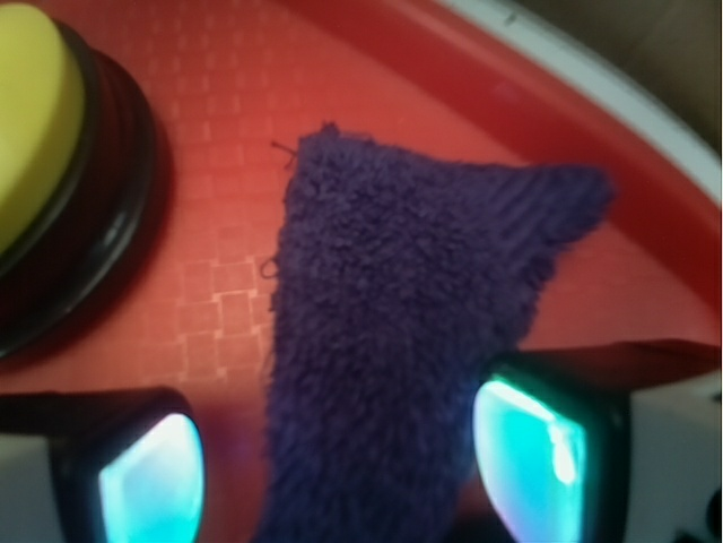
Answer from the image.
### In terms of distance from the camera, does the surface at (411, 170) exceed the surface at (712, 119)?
nope

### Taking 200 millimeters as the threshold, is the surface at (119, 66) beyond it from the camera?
nope

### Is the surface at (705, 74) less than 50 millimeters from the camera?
nope

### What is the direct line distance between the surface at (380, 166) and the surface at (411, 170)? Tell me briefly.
They're about 7 millimeters apart.

